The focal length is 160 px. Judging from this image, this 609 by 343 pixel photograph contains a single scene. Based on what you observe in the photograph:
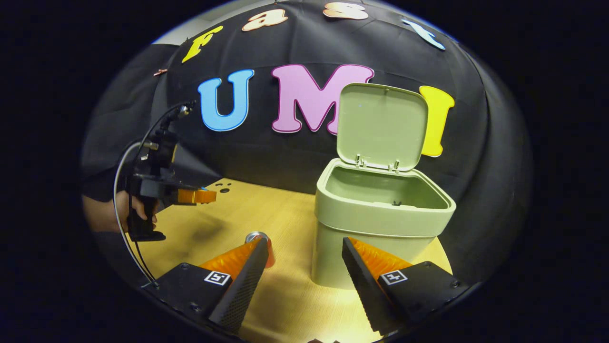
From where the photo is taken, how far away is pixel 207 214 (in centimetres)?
51.4

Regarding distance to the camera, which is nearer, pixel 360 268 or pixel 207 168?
pixel 360 268

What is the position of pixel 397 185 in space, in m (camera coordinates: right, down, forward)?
(0.212, 0.026, 0.304)

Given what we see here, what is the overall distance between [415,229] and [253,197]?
65.1 cm

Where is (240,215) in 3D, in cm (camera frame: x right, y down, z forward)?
(-25.0, 17.5, 53.7)

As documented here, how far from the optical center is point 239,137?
61.6 centimetres

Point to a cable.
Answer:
[115, 187]

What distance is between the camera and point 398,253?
0.162 m

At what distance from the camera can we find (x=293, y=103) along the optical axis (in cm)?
47.8

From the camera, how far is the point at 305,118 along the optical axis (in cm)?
49.9

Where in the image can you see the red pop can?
(271,255)

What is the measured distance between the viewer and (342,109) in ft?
0.891

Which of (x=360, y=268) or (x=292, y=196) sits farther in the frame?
(x=292, y=196)

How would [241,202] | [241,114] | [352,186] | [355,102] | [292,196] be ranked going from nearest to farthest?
1. [355,102]
2. [352,186]
3. [241,114]
4. [241,202]
5. [292,196]

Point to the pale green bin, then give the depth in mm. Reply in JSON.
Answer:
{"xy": [380, 229], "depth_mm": 152}

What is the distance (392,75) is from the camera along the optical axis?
0.330m

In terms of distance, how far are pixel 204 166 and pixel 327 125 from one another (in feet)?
2.394

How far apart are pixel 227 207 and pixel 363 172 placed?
1.808ft

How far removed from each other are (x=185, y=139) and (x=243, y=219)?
0.628 meters

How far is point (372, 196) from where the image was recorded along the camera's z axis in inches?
13.67
